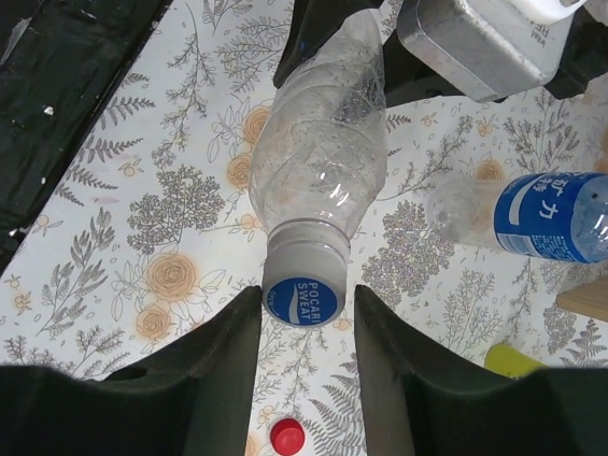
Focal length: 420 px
What is the Euclidean distance between pixel (538, 16) and pixel (493, 90)? (in meters) Number only.
0.022
What is the depth value of pixel (493, 90)? (in meters) Number only.
0.124
Which one is more distant from the lens: pixel (538, 16) or pixel (458, 103)?
pixel (458, 103)
What's the camera's distance to pixel (361, 422)? (in meters) Number only.
0.415
Which sits in front relative to the camera, pixel (264, 286) or pixel (575, 110)?
pixel (264, 286)
